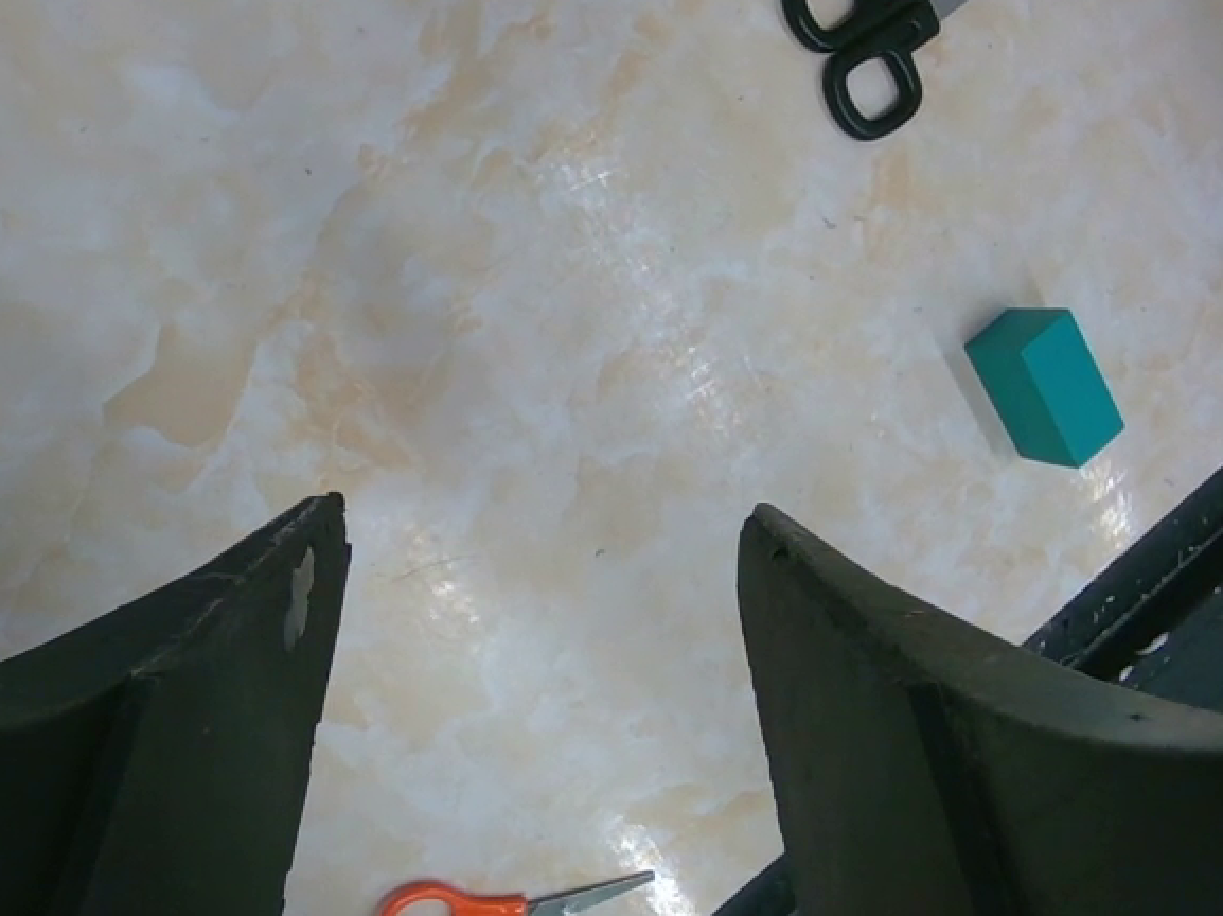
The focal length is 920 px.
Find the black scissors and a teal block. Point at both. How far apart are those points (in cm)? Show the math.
Black scissors: at (904, 1), depth ≈ 29.2 cm
Teal block: at (1026, 350), depth ≈ 29.7 cm
Offset across the image ≈ 12.0 cm
Depth offset = 29.7 − 29.2 = 0.5 cm
Straight-line distance = √(offset across the image² + depth offset²) = √(12.0² + 0.5²) = 12.0 cm
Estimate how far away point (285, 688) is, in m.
0.116
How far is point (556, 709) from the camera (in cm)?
28.6
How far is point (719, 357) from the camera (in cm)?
29.1
